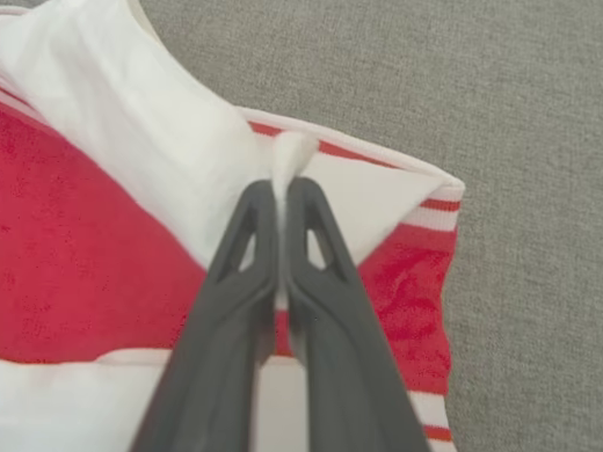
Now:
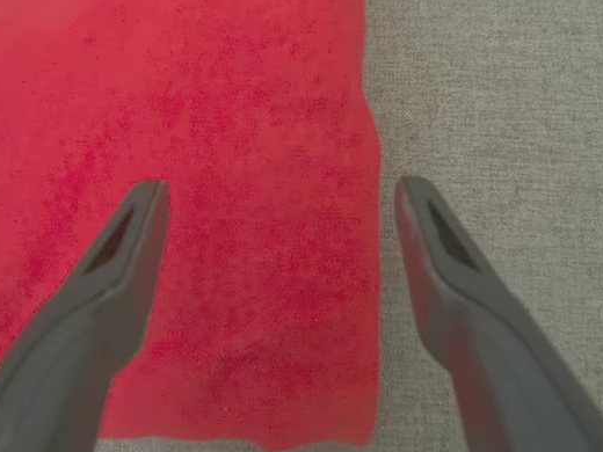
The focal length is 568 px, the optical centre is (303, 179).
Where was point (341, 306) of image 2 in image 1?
out of view
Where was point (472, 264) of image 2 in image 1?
on the gripper
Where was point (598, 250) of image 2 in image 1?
out of view
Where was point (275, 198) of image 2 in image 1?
out of view
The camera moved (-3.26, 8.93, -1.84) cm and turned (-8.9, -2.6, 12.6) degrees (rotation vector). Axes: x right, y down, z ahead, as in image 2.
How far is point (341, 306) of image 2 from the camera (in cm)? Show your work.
Match in image 1: out of view, so can't triangulate
Depth by eye ~ 15.9 cm
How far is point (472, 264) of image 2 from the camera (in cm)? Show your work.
Match in image 1: it moves with the camera, so can't triangulate
Depth by eye ~ 9.1 cm
